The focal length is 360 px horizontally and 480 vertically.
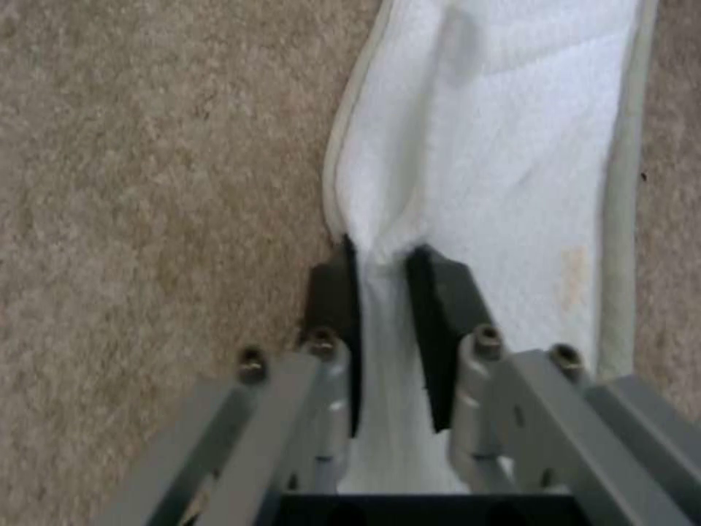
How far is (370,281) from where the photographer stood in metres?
0.127

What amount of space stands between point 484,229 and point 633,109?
0.263ft

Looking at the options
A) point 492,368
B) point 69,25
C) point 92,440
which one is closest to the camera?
point 492,368

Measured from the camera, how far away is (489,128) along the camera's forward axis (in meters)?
0.139

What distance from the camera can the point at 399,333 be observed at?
0.126 metres

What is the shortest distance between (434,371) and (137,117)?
0.434 ft

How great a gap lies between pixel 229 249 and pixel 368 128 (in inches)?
2.50

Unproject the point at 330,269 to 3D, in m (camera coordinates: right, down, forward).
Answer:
(-0.006, 0.002, 0.111)

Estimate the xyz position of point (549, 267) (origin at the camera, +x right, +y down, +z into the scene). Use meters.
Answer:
(0.075, 0.001, 0.134)

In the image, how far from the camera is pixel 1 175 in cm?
13.1

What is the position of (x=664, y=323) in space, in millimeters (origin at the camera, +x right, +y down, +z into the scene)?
(126, 18, 141)

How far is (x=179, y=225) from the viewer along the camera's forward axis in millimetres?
134

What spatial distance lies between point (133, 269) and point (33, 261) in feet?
0.113

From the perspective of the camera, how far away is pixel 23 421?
0.391 feet

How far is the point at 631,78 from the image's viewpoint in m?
0.149

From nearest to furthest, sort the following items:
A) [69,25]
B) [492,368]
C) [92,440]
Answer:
[492,368] < [92,440] < [69,25]

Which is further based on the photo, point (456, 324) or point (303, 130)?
point (303, 130)

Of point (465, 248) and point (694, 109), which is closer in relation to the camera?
point (465, 248)

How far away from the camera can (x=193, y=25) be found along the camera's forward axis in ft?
0.483

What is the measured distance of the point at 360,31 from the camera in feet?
0.505

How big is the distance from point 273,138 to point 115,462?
104 millimetres
